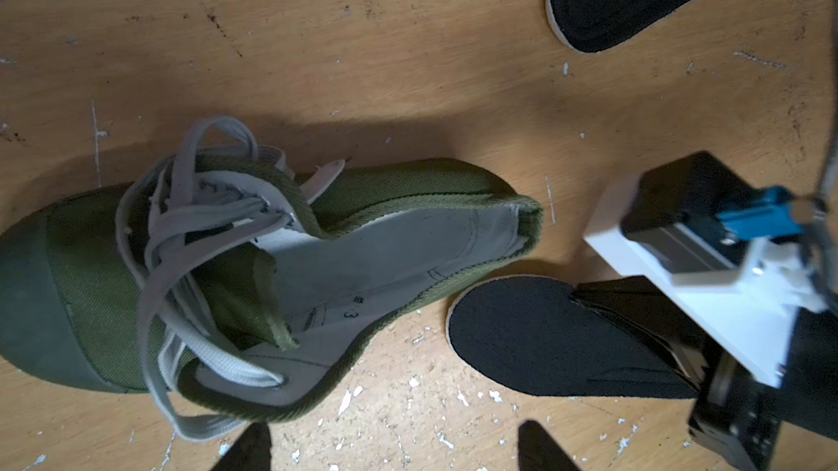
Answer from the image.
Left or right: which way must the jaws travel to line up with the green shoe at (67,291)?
Left, judging by the image.
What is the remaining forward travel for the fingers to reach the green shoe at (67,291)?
Around 71 mm forward.
